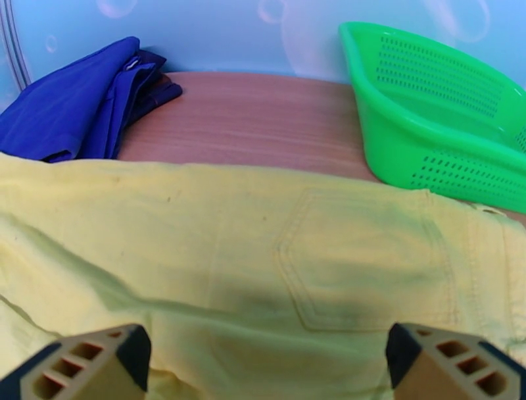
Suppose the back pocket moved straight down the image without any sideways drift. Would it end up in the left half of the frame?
No.
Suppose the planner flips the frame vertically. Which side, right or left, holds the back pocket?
Right.
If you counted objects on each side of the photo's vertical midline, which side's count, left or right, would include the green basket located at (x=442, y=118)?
Right.
